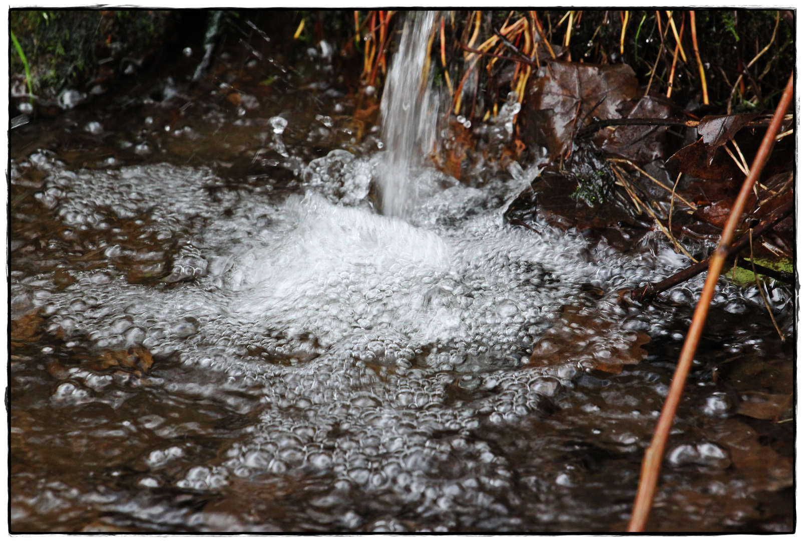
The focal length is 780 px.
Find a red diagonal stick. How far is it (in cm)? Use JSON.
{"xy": [699, 327], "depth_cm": 52.1}
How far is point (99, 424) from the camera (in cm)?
68.0
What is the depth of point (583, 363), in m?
0.730
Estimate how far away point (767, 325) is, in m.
0.755
